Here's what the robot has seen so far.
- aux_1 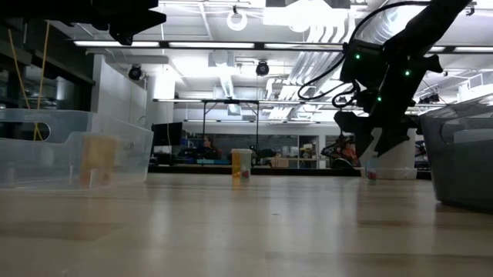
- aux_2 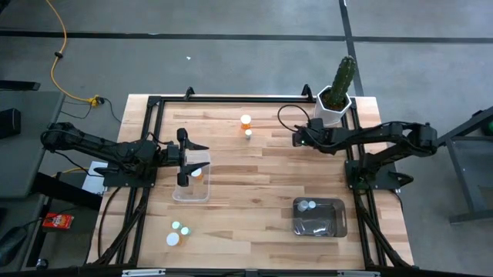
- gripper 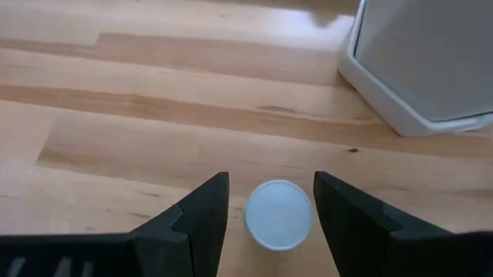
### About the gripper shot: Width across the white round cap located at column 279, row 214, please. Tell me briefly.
The true width of the white round cap located at column 279, row 214 is 2.6 cm.

